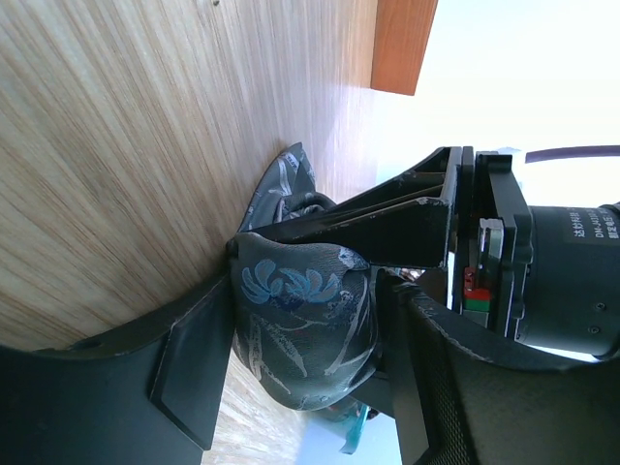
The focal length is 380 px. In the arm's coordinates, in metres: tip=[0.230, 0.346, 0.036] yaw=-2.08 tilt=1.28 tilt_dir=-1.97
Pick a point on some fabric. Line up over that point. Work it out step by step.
Fabric: pixel (306, 336)
Where the gripper would land: (304, 277)
Error right in the image: about -0.032 m
Error up in the image: about 0.013 m (measured parallel to the ground, though from here the point appears below the landing spot)
Image right, in the arm's axes = (cos(yaw), sin(yaw)) = (cos(-2.08), sin(-2.08)) = (-0.487, -0.873)
Image up, in the arm's axes = (-sin(yaw), cos(yaw)) = (0.873, -0.487)
Move = error right * image right + error up * image up = -0.032 * (-0.487, -0.873) + 0.013 * (0.873, -0.487) = (0.027, 0.022) m
Goal = tip + move = (0.230, 0.346) + (0.027, 0.022) = (0.257, 0.368) m
Distance to move = sqrt(0.027^2 + 0.022^2) = 0.035 m
Lined up already (within 0.02 m)? 0.035 >= 0.02, so no
